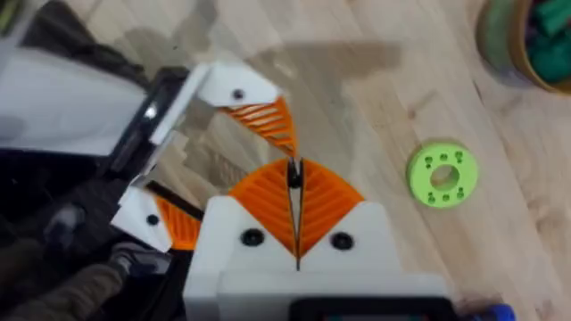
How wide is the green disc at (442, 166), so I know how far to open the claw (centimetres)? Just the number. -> 9.0
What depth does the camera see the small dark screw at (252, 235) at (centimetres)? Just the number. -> 14.2
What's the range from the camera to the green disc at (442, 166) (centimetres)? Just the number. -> 44.3
